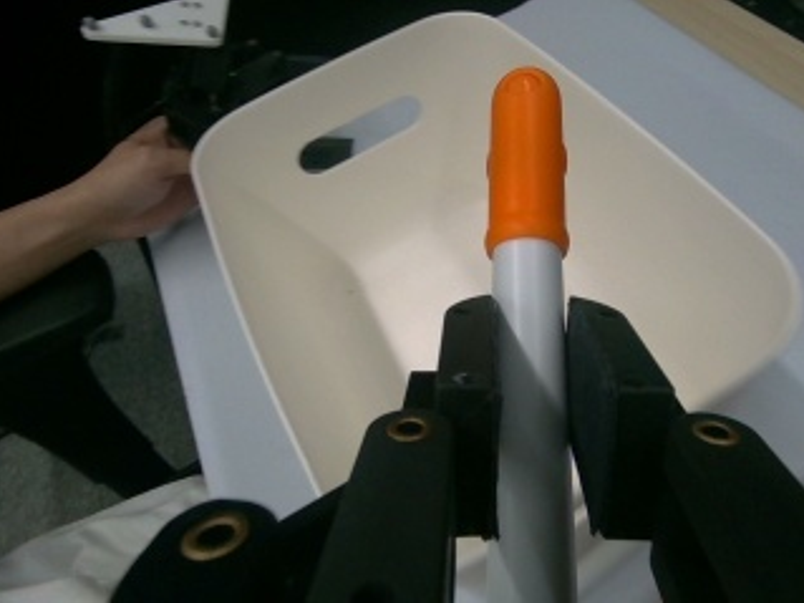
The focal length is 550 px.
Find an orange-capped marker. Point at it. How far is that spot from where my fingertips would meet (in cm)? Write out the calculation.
Where the fingertips would meet: pixel (519, 332), depth: about 11.2 cm
Orange-capped marker: pixel (525, 160), depth: about 12.1 cm
Forward = object depth - fingertip depth = 12.1 - 11.2 = 0.9 cm
Right of the fingertips: about 0.2 cm
Down from the fingertips: about -3.7 cm
Straight-line distance = sqrt(forward^2 + right^2 + down^2) = sqrt(0.9^2 + 0.2^2 + (-3.7)^2) = 3.8 cm
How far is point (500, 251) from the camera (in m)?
0.113
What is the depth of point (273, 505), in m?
0.327
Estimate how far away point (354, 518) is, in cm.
5.4
